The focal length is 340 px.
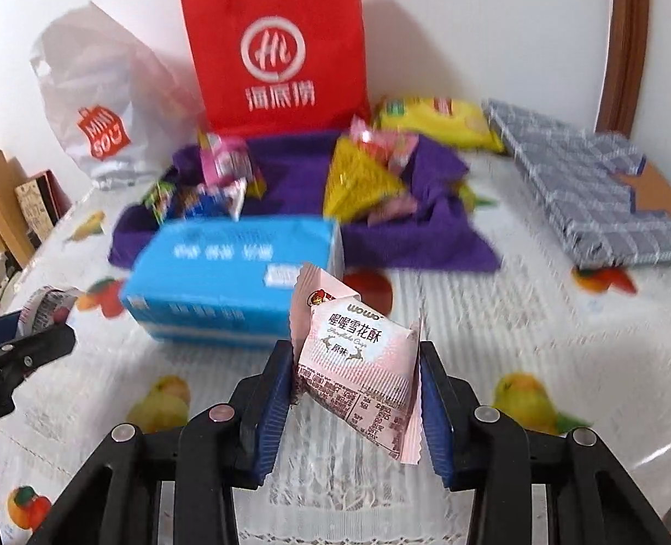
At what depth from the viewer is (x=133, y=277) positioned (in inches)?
8.48

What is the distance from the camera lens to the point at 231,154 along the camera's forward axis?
336 mm

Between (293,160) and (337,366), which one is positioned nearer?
(337,366)

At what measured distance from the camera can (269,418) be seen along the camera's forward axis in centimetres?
8.2

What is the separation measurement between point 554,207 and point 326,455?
29.2cm

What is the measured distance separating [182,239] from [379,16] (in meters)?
0.43

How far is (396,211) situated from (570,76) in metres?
0.47

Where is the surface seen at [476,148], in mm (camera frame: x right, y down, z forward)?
(194, -171, 415)

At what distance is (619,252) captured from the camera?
0.23 meters

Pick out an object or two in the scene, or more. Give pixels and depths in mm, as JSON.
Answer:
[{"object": "pink snowflake-crisp packet", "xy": [356, 365], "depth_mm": 99}]

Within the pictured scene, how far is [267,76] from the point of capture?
0.37 meters

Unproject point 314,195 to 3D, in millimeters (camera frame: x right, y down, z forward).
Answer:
(-23, -83, 358)

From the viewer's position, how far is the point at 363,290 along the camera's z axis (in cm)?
26.3

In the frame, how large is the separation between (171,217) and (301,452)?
0.24 m

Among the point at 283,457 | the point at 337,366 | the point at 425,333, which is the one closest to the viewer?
the point at 337,366

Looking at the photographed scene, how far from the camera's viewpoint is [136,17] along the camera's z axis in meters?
0.38

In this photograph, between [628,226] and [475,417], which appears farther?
[628,226]

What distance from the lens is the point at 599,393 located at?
169mm
